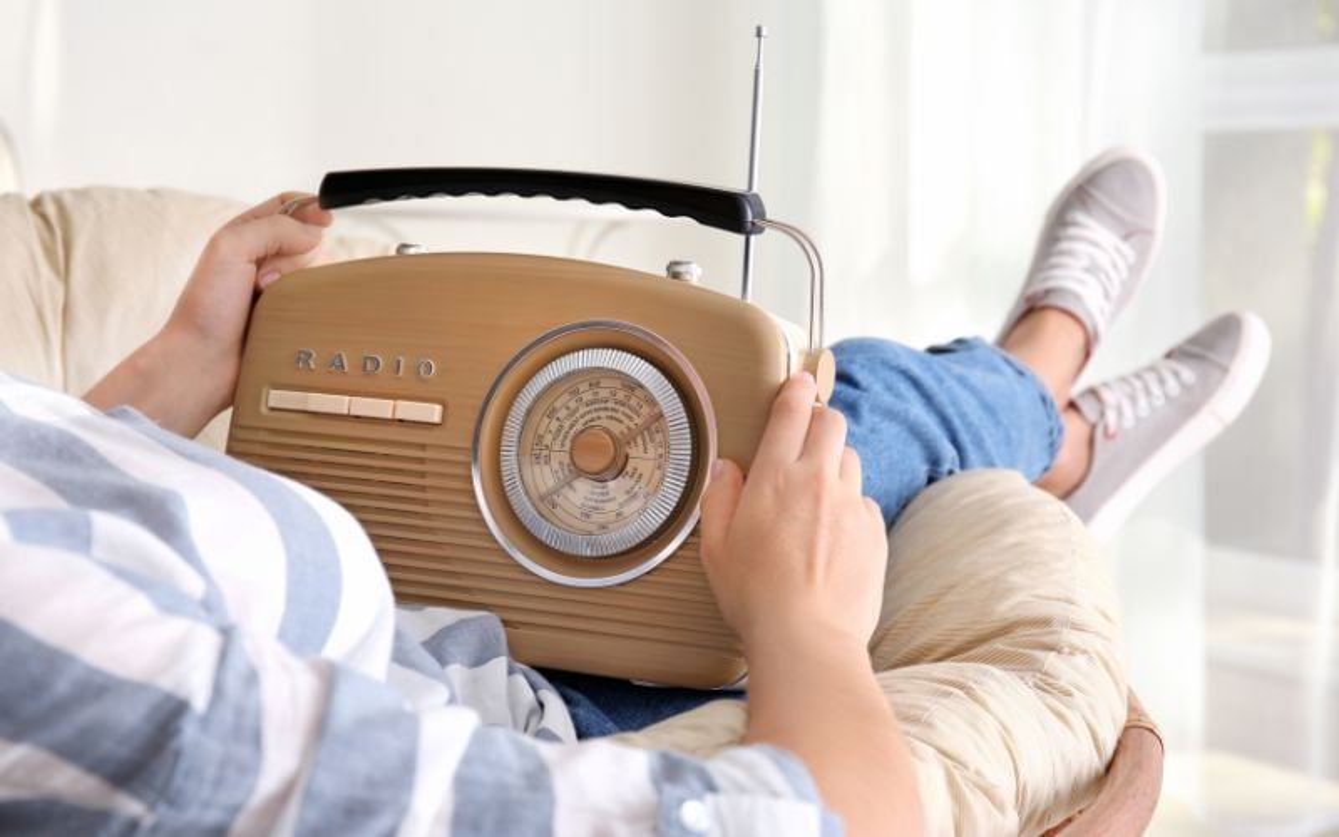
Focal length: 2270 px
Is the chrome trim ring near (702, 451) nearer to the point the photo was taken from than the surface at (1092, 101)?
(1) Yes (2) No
1
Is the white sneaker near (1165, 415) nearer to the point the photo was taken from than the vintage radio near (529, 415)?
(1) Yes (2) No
2
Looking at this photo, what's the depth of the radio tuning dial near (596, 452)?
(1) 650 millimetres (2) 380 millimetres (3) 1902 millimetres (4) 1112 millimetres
4
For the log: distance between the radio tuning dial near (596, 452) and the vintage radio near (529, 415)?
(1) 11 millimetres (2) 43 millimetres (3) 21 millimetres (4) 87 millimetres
2
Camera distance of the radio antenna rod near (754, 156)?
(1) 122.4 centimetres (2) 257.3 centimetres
1
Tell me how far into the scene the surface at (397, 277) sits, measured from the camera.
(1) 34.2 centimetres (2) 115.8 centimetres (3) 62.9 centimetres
2
